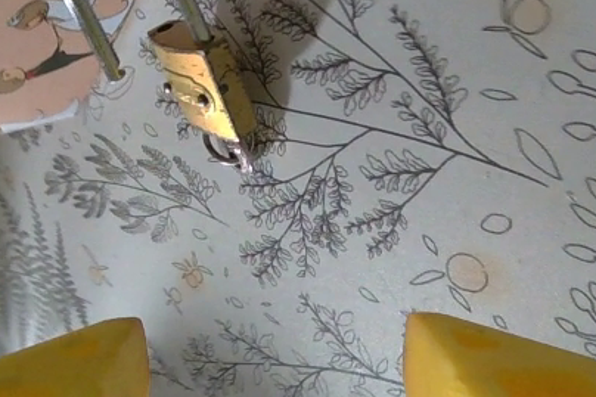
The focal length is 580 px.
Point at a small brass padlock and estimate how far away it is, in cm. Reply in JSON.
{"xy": [202, 74], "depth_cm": 13.4}
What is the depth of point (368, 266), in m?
0.140
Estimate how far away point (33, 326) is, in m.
0.289
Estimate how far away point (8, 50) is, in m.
0.160
